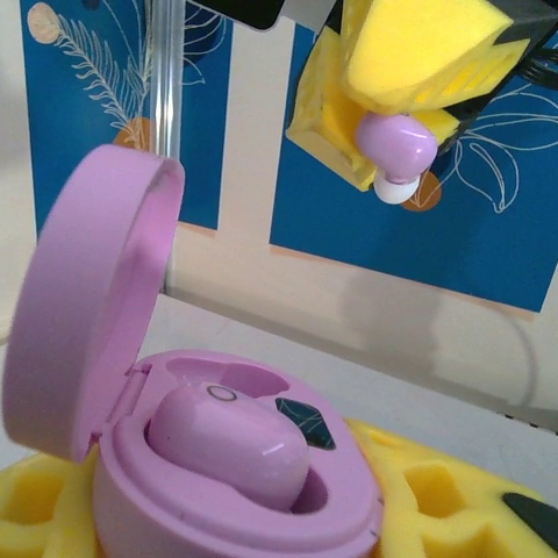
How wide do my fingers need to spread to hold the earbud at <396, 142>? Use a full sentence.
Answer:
The real width of the earbud at <396, 142> is roughly 0.8 inches.
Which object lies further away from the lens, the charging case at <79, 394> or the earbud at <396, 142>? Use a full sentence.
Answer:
Of the charging case at <79, 394> and the earbud at <396, 142>, the more distant from the viewpoint is the earbud.
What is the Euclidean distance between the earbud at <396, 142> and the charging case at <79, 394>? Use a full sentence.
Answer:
The distance of the earbud at <396, 142> from the charging case at <79, 394> is about 3.7 inches.
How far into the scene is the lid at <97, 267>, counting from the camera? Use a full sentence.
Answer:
The camera is separated from the lid at <97, 267> by 2.4 inches.
